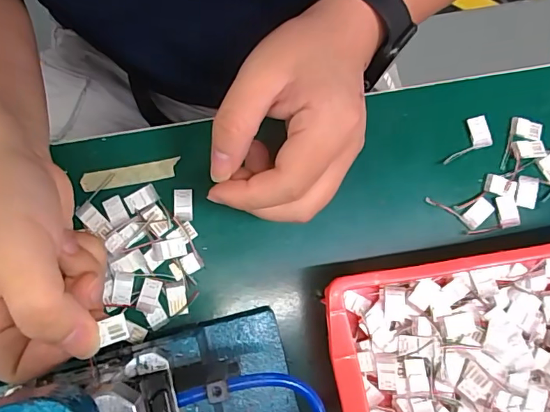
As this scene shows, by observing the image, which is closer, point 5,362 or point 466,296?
point 5,362

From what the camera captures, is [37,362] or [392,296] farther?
[392,296]

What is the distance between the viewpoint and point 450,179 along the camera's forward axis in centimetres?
30.4

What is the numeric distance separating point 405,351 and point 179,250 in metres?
0.148

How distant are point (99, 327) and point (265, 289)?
114 mm

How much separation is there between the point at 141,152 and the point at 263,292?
0.122m

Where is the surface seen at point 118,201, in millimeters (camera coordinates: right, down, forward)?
(-101, -3, 288)

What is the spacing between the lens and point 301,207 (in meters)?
0.244

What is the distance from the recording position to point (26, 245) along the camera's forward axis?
184mm

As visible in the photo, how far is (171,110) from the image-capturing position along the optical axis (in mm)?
485

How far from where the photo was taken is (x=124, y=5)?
34.3 cm

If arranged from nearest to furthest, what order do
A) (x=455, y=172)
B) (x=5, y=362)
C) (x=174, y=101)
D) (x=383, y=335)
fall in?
1. (x=5, y=362)
2. (x=383, y=335)
3. (x=455, y=172)
4. (x=174, y=101)

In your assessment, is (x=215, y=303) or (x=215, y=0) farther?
(x=215, y=0)

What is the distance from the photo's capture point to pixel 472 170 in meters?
0.307

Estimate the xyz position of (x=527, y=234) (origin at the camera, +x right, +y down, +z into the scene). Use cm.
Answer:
(15.8, 1.8, 30.0)

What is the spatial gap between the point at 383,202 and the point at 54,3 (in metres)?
0.286

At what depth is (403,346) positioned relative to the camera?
276 millimetres

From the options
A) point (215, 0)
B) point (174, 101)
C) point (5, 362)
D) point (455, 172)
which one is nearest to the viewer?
point (5, 362)

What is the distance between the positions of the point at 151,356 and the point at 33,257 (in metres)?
0.086

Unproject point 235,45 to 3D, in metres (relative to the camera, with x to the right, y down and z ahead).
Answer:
(-0.033, -0.133, 0.379)

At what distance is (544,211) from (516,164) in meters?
0.034

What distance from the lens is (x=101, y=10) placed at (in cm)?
34.7

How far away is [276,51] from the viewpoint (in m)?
0.238
